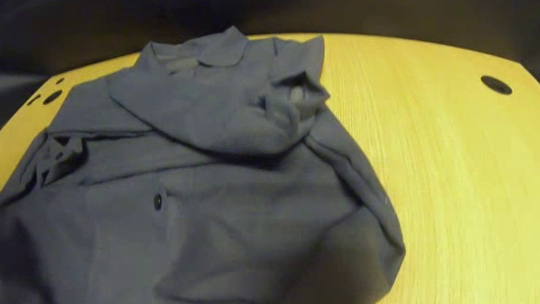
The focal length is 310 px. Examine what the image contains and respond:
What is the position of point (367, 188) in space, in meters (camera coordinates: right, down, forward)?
(0.083, 0.032, 0.243)

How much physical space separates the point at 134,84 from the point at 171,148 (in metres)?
0.18

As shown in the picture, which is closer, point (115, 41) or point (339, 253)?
point (339, 253)

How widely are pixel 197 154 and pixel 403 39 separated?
18.26 inches

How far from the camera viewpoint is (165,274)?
0.20 metres

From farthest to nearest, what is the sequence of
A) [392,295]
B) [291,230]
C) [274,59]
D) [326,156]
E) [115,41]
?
[115,41] → [274,59] → [326,156] → [291,230] → [392,295]

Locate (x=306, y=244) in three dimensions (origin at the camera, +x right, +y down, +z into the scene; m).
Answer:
(0.029, 0.077, 0.213)

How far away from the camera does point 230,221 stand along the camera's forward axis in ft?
0.77

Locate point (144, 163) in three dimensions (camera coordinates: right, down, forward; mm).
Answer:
(-126, 10, 285)

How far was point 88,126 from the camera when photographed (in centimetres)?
33.5

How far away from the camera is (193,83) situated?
0.40 m

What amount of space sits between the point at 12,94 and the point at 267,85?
810 mm

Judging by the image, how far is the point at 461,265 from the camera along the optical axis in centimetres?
18.8

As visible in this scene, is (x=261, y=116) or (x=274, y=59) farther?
(x=274, y=59)

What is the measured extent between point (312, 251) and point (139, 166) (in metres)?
0.19

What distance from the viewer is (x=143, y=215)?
0.24m

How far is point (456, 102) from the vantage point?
34.1cm

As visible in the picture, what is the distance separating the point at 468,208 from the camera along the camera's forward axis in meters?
0.23

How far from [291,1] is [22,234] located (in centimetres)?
54.5

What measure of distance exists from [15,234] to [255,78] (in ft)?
1.23

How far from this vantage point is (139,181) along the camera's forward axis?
0.881ft

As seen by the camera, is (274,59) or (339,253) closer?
(339,253)

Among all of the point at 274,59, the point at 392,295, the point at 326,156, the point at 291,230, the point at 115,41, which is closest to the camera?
the point at 392,295
